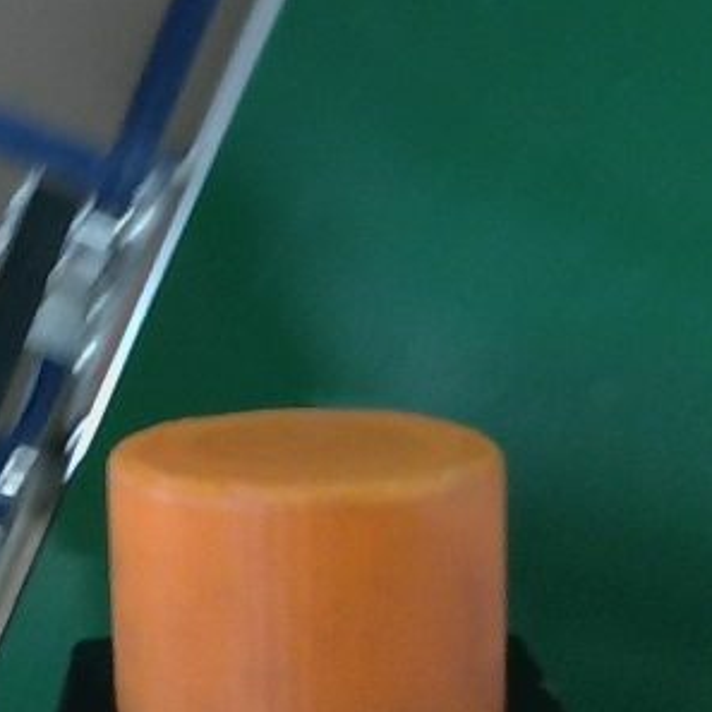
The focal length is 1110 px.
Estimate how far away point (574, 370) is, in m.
0.20
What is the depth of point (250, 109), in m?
0.19
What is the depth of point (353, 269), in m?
0.20
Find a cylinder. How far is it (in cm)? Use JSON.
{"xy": [310, 554], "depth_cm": 10.6}
